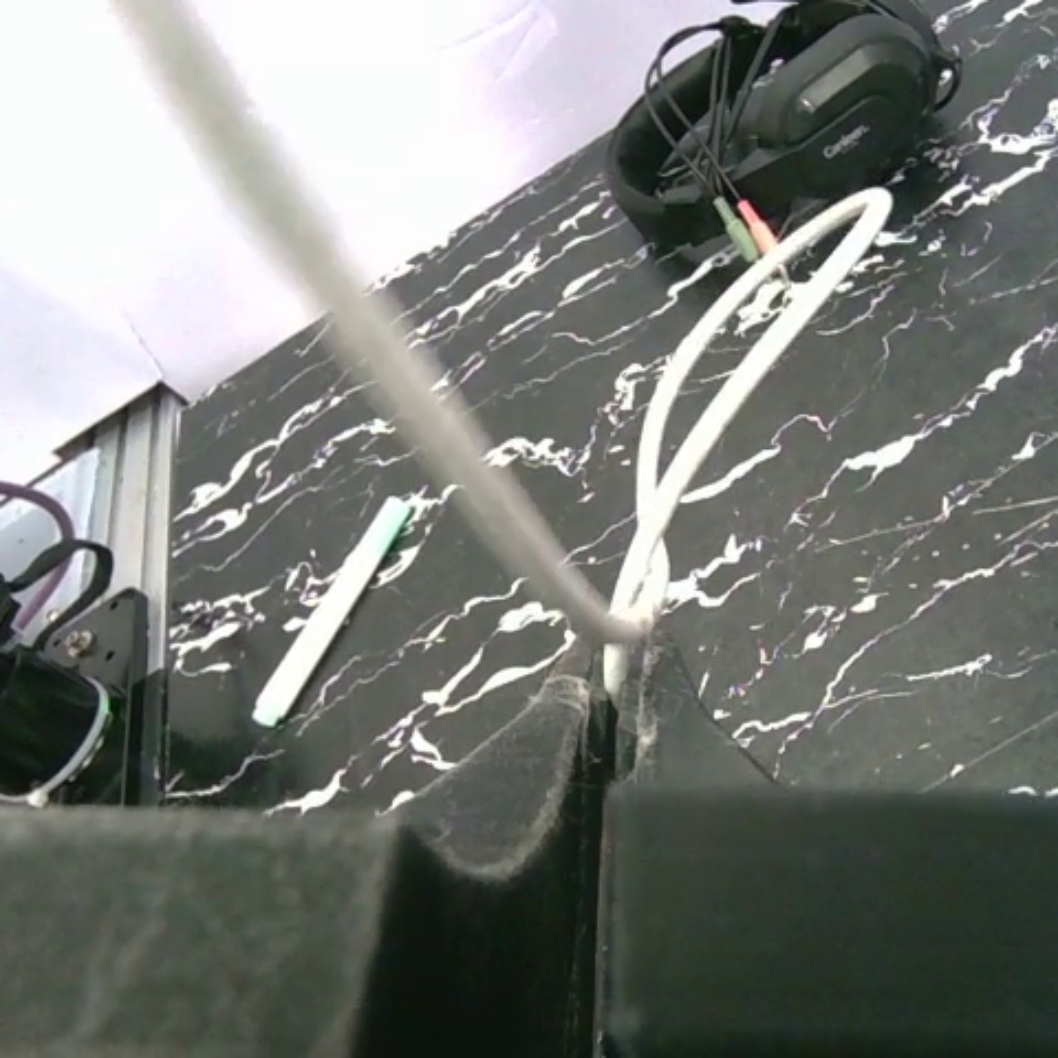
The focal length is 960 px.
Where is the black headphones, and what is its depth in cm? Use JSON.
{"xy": [737, 133], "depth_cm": 45.8}
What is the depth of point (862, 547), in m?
0.35
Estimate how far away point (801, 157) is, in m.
0.45
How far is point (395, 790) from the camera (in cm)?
37.4
